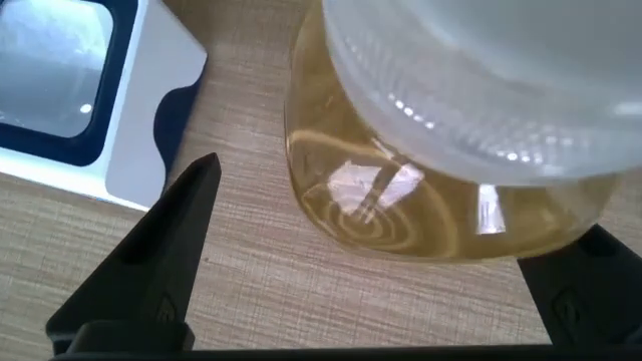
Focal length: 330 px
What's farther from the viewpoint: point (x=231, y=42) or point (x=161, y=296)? Point (x=231, y=42) is further away.
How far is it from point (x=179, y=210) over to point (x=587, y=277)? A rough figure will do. Around 11 centimeters.
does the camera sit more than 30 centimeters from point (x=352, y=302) no
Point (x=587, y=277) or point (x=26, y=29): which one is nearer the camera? Point (x=587, y=277) is in front.
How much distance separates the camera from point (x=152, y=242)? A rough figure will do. Approximately 8 centimeters.
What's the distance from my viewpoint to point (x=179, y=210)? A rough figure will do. 9 centimeters, roughly.
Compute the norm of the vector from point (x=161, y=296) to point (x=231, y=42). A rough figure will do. Just about 19 centimeters.
